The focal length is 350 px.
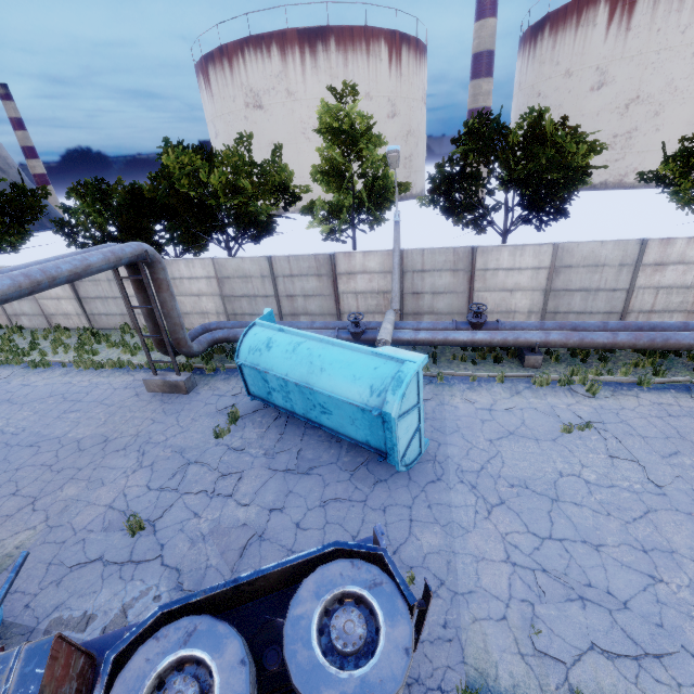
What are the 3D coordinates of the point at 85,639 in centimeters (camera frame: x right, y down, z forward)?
(-446, 497, 591)

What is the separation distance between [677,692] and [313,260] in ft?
48.2

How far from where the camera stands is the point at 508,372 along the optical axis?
12234 mm

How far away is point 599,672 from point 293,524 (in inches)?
216

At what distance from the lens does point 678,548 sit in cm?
644

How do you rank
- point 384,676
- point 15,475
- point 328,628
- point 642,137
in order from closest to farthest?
point 384,676 → point 328,628 → point 15,475 → point 642,137

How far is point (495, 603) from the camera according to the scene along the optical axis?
588cm

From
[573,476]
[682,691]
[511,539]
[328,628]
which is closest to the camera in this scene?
[328,628]

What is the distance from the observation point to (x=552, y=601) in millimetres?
5832

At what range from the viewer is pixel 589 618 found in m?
5.57

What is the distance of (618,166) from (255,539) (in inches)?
3326

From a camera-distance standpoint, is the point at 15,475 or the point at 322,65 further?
the point at 322,65

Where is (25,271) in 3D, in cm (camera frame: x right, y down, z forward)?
(-717, -168, 773)

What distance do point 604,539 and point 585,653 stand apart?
2233 mm

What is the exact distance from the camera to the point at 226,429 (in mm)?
10359

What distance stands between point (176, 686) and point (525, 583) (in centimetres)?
567

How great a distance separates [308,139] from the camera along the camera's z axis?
69.4m

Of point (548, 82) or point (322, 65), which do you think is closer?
point (322, 65)

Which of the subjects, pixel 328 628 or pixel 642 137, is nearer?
pixel 328 628

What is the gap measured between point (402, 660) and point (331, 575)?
0.98m

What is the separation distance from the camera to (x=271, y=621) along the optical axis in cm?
396

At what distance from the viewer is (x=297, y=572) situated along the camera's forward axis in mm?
4105

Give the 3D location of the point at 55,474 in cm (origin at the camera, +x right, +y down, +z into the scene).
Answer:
(-800, 350, 953)
